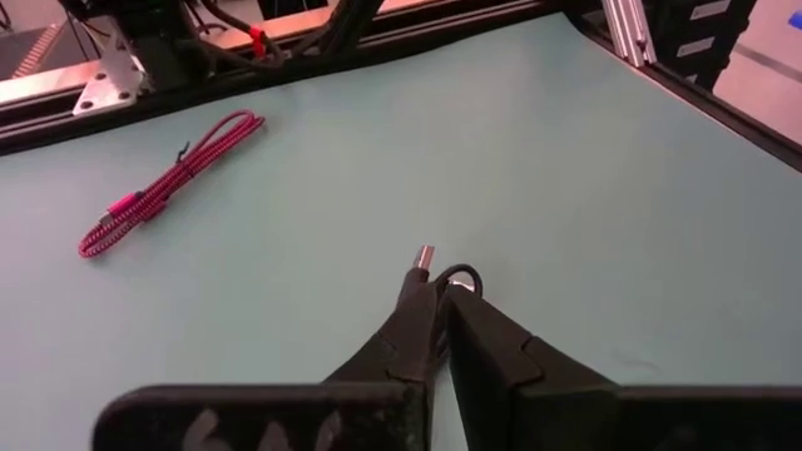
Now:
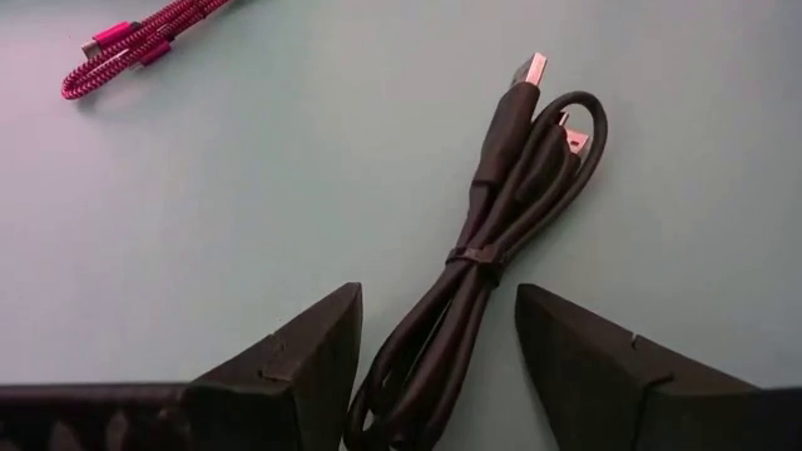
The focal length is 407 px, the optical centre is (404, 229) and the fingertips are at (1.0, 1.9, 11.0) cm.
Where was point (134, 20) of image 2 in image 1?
[139, 190]
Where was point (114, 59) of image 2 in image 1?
[123, 225]
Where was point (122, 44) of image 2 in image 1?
[129, 212]
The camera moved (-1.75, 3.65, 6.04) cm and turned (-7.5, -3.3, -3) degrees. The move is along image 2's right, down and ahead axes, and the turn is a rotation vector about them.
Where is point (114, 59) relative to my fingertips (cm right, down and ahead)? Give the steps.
In image 1: (123, 225)
Lens distortion: small
Without the rotation = (123, 225) rotated by (7.5, 3.3, 3) degrees = (155, 159)
Disparity in y = 159 - 59 = 100 px
Pixels from centre = 159 - 229 = -70 px
Depth = (focal length * move down - pixels from centre * move ahead) / disparity = (407 * 3.65 - (-70) * 6.04) / 100 = (1485.55 - (-422.8)) / 100 = 1908.35 / 100 = 19.1 cm
Right of the camera ≈ -13.8 cm
Down from the camera ≈ -8.1 cm
Offset = (right, down, depth) - fingertips = (-13.8, -8.1, 19.1) - (1.0, 1.9, 11.0) = (-14.8, -10.0, 8.1) cm
Is that point where the fingertips would close? no
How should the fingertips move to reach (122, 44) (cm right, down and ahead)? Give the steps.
In image 1: (129, 212)
Lens distortion: small
Without the rotation = (129, 212) rotated by (7.5, 3.3, 3) degrees = (160, 146)
Disparity in y = 146 - 44 = 102 px
Pixels from centre = 146 - 229 = -83 px
Depth = (focal length * move down - pixels from centre * move ahead) / disparity = (407 * 3.65 - (-83) * 6.04) / 102 = (1485.55 - (-501.32)) / 102 = 1986.87 / 102 = 19.5 cm
Right of the camera ≈ -13.7 cm
Down from the camera ≈ -9.0 cm
Offset = (right, down, depth) - fingertips = (-13.7, -9.0, 19.5) - (1.0, 1.9, 11.0) = (-14.7, -10.9, 8.5) cm
Is that point where the fingertips would close? no
